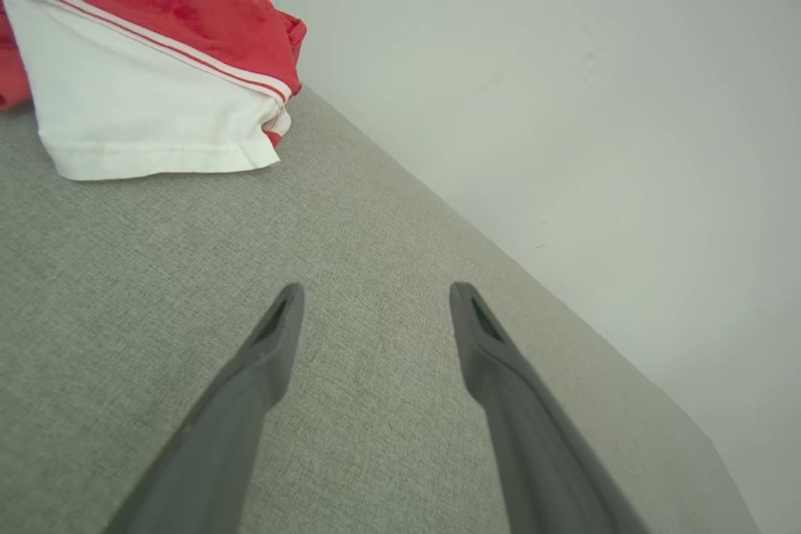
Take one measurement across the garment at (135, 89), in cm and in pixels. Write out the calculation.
True size ~ 14.1 cm
Opposite edges: (31, 89), (298, 89)
Size in the image = 298 - 31 = 267 px
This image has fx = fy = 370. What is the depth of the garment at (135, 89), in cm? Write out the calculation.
Depth = focal length * true size / size in the image = 370 * 14.1 / 267 = 19.5 cm
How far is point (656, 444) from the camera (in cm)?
35.0
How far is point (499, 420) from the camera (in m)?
0.072
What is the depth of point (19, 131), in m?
0.162
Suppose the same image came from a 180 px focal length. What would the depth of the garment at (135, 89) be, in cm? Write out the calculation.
Depth = focal length * true size / size in the image = 180 * 14.1 / 267 = 9.5 cm
